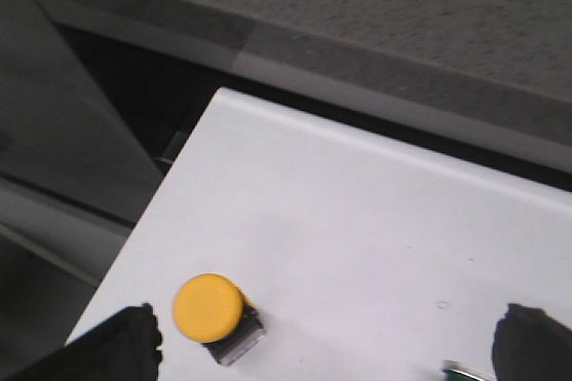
Prompt: The yellow cap — how wide is it in reality in inches? Use a full sentence.
Response: From the image, the width of the yellow cap is estimated at 1.4 inches.

Prompt: What distance is the yellow cap from the camera at in inches? Use a full sentence.
Response: The distance from the camera to the yellow cap comes out to 10.8 inches.

